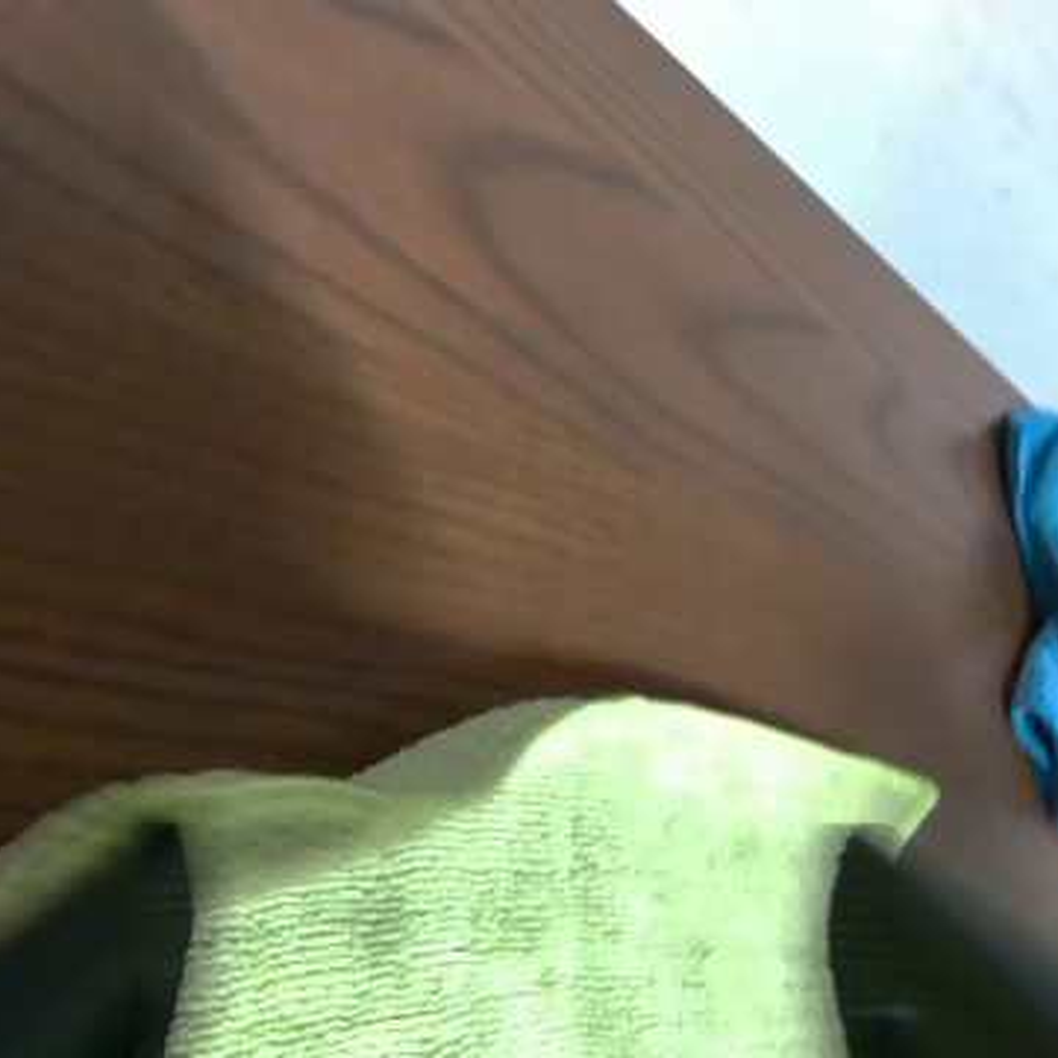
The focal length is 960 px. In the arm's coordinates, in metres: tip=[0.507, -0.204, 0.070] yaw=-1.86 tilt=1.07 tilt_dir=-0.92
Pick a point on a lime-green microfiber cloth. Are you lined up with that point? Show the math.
Lime-green microfiber cloth: pixel (548, 891)
Where the gripper would land, going straight down: (122, 857)
Offset right in the picture: about 0.091 m
Offset up in the picture: about -0.006 m
Picture right, in the arm's axes = (cos(yaw), sin(yaw)) = (cos(-1.86), sin(-1.86)) = (-0.285, -0.958)
Picture up, in the arm's axes = (-sin(yaw), cos(yaw)) = (0.958, -0.285)
Move = offset right * picture right + offset up * picture up = 0.091 * (-0.285, -0.958) + (-0.006) * (0.958, -0.285) = (-0.032, -0.085) m
Target = tip + move = (0.507, -0.204) + (-0.032, -0.085) = (0.475, -0.289) m
Length of the move = sqrt((-0.032)^2 + (-0.085)^2) = 0.091 m
Lined up (within 0.02 m)? 0.091 >= 0.02, so no
